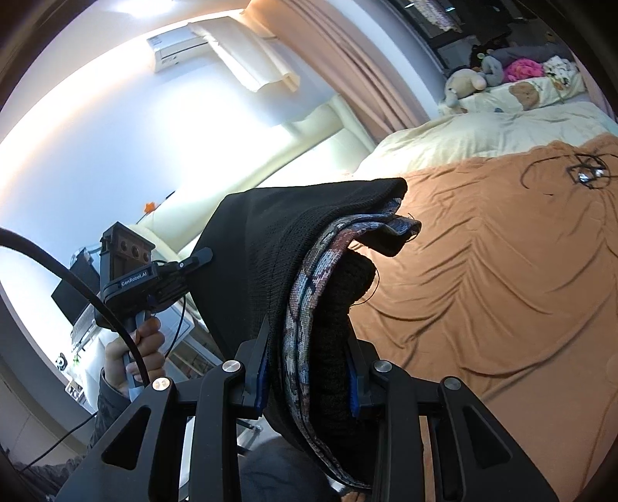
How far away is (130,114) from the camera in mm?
962

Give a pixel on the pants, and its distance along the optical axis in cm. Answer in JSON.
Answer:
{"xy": [294, 247], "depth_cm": 9.1}

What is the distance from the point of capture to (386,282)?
532 millimetres

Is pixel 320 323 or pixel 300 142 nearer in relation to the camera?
pixel 320 323

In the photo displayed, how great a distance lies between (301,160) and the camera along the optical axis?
52.68 inches

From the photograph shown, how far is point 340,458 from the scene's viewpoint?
0.294ft

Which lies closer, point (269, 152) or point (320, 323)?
point (320, 323)

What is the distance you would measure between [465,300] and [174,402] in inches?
16.40

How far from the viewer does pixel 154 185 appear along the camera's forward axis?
108.4 centimetres

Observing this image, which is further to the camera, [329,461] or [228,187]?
[228,187]

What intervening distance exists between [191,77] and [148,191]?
2.756 feet

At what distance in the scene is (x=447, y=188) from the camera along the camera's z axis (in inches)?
25.25

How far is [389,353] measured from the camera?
1.202 ft

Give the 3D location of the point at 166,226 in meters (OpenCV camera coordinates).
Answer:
(-0.639, -0.177, 0.980)

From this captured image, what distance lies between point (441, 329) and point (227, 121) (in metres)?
1.54

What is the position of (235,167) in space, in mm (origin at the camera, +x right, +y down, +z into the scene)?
(-369, -498, 1161)

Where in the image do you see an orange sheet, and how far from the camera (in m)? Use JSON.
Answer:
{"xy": [502, 270], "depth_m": 0.325}

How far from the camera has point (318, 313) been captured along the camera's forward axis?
0.09 metres

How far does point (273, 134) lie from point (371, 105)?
2.211ft

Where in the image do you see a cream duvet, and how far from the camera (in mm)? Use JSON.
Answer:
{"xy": [483, 135], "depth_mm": 637}
